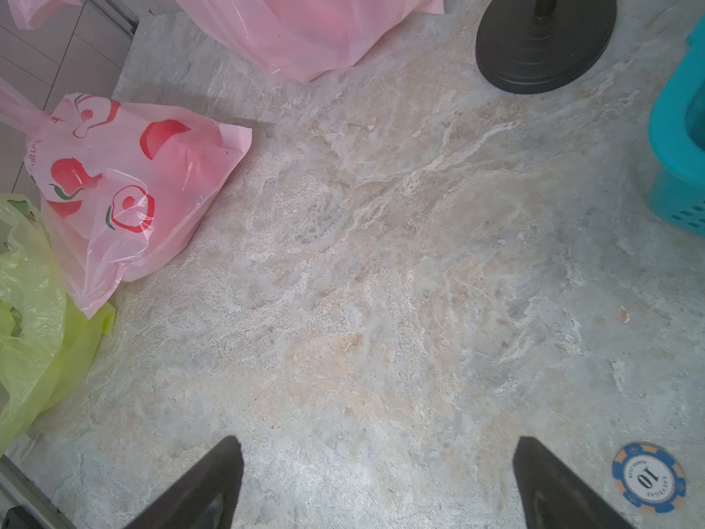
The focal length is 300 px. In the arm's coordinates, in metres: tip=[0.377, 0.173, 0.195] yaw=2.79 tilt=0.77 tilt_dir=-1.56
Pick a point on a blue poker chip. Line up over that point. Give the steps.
Blue poker chip: pixel (649, 477)
Where the gripper would land: (448, 389)
Gap right in the picture ≈ 0.137 m
Gap up in the picture ≈ -0.050 m
Picture right, in the arm's axes = (cos(yaw), sin(yaw)) = (cos(2.79), sin(2.79)) = (-0.939, 0.344)
Picture up, in the arm's axes = (-sin(yaw), cos(yaw)) = (-0.344, -0.939)
Move = gap right × picture right + gap up × picture up = 0.137 × (-0.939, 0.344) + (-0.050) × (-0.344, -0.939) = (-0.111, 0.094) m
New position = tip + move = (0.377, 0.173) + (-0.111, 0.094) = (0.266, 0.267) m
Length of the move = √((-0.111)² + 0.094²) = 0.145 m
Lined up to begin with (within 0.02 m)? 0.145 ≥ 0.02, so no
